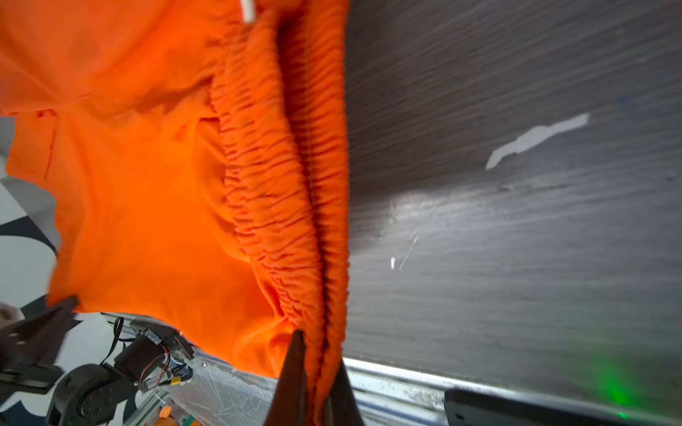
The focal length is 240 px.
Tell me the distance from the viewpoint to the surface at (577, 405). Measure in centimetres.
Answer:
13.9
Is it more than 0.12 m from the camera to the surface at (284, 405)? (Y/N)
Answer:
N
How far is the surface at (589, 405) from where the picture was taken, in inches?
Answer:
5.4
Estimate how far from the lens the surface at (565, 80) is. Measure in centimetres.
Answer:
8.4
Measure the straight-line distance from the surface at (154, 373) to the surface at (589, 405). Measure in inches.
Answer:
23.1
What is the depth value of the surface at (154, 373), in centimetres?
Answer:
44.3
